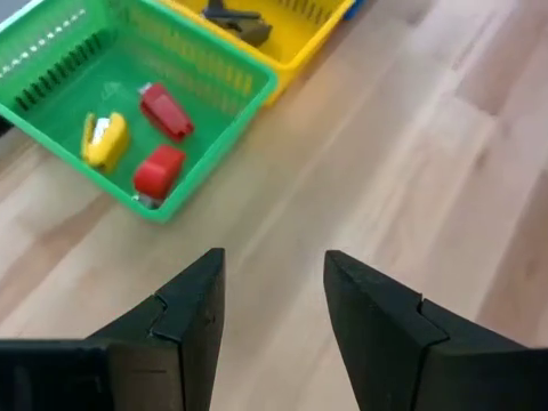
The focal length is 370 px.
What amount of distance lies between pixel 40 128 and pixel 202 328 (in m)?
0.235

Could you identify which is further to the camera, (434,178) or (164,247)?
(434,178)

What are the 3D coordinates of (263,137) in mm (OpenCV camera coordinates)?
(-8, -49, 267)

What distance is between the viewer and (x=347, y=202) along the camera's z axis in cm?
25.7

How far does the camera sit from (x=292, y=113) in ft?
0.916

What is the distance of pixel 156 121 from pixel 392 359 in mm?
218

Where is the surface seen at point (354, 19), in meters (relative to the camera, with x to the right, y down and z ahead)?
(0.069, -0.161, 0.326)

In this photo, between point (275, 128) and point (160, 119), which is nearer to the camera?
point (160, 119)

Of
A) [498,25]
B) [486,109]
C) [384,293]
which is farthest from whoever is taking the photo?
[498,25]

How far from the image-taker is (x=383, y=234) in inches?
9.88

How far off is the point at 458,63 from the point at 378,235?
0.178 metres

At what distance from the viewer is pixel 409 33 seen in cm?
32.8

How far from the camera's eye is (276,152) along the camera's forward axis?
26.4 centimetres

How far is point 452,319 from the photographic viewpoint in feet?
0.223

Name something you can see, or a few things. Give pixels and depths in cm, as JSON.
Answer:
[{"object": "green basket", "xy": [217, 63], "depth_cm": 23.2}]

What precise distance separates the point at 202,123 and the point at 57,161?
0.334ft

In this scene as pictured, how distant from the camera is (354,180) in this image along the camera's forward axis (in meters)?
0.264

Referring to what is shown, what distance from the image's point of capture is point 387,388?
0.236 ft
